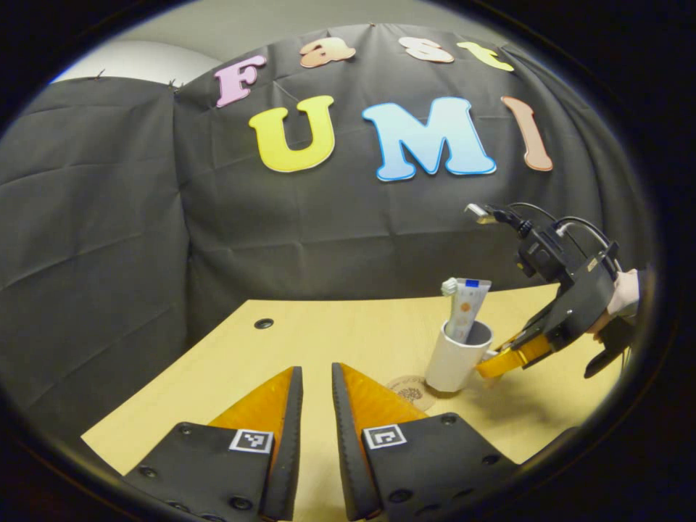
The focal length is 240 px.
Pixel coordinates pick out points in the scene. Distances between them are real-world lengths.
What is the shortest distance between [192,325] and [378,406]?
3.784ft

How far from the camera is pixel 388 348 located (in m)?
0.52

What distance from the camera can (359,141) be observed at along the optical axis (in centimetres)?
66.8

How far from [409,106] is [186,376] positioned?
1.12 meters

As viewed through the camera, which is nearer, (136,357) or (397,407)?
(397,407)

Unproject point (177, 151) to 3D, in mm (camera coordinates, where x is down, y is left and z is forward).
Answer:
(-617, 775, 766)

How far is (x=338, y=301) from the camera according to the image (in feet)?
2.64

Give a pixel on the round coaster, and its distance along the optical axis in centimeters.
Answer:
(408, 388), 37.1 centimeters

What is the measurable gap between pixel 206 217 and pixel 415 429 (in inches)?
40.27

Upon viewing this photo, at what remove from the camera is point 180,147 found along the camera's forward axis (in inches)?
29.85

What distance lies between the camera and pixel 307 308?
0.77 meters

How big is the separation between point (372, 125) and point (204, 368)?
0.95m

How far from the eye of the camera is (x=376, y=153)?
671 millimetres

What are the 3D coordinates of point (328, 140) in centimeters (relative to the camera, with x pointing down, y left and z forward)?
(-46.0, 4.8, 68.2)

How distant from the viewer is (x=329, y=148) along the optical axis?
69.1 cm

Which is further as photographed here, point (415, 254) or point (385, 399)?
point (415, 254)

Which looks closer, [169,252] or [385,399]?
[385,399]

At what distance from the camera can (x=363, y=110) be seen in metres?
0.64
